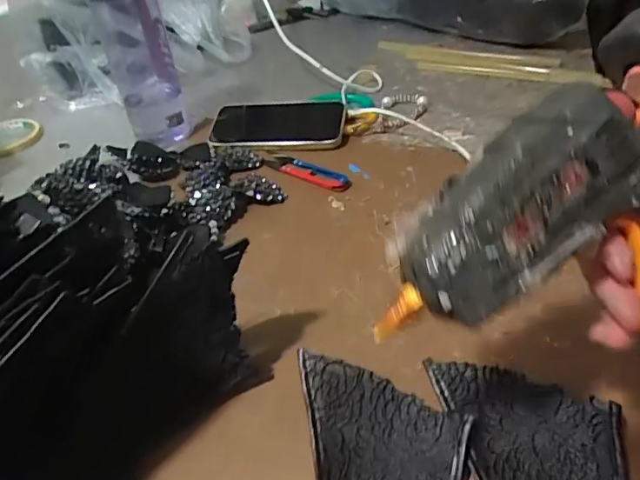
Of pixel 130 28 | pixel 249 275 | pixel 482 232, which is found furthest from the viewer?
pixel 130 28

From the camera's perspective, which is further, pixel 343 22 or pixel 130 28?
pixel 343 22

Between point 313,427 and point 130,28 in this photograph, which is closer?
point 313,427

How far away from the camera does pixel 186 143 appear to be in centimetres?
57.8

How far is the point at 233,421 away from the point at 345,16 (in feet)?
2.712

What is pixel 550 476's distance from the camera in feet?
0.856

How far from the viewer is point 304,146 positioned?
0.540 m

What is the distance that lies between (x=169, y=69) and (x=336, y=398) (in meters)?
0.462

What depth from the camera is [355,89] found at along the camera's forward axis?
643 mm

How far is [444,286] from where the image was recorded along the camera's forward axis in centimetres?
18.2

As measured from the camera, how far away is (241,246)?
0.926 ft

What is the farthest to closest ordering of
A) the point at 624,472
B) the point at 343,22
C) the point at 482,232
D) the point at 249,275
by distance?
the point at 343,22 > the point at 249,275 > the point at 624,472 > the point at 482,232

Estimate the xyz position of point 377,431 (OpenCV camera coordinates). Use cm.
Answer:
(3.3, 10.9, 27.8)

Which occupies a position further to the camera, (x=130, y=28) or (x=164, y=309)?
(x=130, y=28)

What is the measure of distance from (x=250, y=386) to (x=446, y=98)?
0.452 metres

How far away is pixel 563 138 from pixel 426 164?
1.093ft

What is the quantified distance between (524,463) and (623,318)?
10.6cm

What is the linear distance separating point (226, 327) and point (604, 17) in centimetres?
102.5

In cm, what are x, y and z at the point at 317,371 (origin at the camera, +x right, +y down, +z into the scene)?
(-0.1, 7.8, 29.0)

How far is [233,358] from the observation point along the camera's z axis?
305 mm

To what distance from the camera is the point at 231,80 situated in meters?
0.732

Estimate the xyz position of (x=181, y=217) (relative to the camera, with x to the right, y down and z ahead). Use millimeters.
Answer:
(-128, -20, 449)

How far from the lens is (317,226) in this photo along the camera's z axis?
449 mm
